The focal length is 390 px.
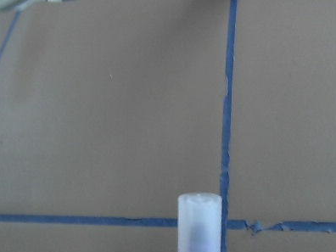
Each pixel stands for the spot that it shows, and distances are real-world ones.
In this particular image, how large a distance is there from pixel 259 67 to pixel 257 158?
0.423 feet

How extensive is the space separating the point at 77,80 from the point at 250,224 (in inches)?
13.15

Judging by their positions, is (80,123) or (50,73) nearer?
(80,123)

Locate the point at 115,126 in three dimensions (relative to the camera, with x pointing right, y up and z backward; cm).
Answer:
(-6.8, -0.1, -50.9)

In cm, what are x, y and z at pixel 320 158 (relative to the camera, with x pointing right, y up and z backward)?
(15.6, -3.3, -40.4)

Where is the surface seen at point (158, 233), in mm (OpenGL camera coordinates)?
(-10, -114, -410)

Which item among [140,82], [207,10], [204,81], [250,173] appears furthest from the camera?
[207,10]

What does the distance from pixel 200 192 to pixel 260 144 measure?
84 mm

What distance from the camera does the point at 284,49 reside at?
497mm

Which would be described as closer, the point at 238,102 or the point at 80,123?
the point at 238,102

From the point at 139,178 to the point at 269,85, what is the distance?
7.52 inches

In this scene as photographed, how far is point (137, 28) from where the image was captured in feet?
1.985

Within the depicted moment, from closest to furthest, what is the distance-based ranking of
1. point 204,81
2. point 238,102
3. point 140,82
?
point 238,102, point 204,81, point 140,82

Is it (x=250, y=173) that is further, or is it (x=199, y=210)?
(x=250, y=173)

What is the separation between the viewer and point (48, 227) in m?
0.455

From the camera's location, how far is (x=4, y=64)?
0.658 m

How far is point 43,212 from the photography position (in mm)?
468

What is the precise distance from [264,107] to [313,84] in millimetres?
62

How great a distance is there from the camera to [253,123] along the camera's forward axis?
45.1cm

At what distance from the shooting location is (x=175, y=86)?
51.8 centimetres

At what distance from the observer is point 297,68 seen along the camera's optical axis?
476 mm

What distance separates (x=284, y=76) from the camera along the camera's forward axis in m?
0.475

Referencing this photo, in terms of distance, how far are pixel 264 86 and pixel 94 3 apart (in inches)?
13.90
